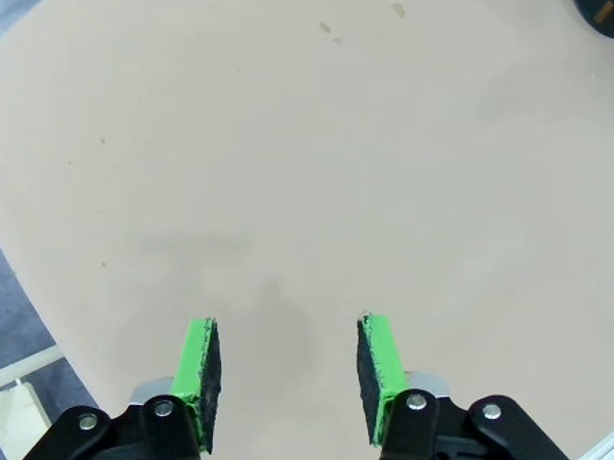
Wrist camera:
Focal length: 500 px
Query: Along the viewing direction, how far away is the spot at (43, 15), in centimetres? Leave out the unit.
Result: 35.2
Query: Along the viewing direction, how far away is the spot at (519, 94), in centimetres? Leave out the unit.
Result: 35.3
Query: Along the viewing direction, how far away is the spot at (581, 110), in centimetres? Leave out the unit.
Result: 35.2
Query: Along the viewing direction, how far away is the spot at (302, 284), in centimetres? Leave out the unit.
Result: 36.1
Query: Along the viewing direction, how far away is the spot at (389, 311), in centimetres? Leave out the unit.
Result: 36.1
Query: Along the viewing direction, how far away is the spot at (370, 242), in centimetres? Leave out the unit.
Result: 35.9
